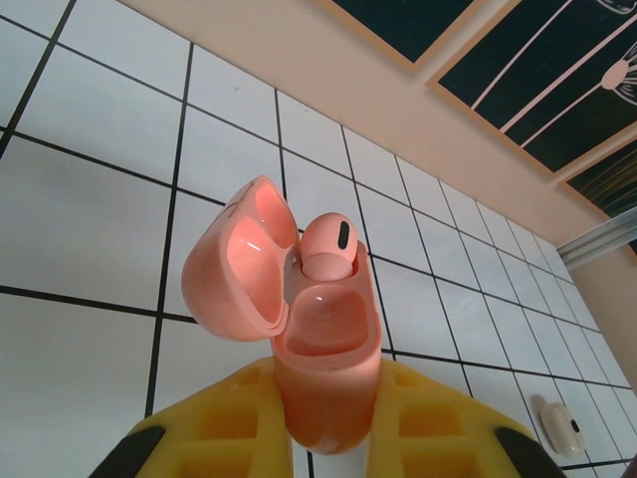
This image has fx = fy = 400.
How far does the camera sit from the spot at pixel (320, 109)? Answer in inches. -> Looks like 19.1in.
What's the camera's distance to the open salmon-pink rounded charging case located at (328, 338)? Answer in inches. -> Maybe 3.1in.
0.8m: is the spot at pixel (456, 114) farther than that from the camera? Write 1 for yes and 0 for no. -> 0
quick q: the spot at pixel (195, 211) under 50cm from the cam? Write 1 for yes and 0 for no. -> 1
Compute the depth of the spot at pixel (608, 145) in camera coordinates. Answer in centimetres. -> Maybe 60.4cm.
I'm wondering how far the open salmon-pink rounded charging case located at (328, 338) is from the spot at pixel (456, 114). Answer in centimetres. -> Just about 51.1cm.
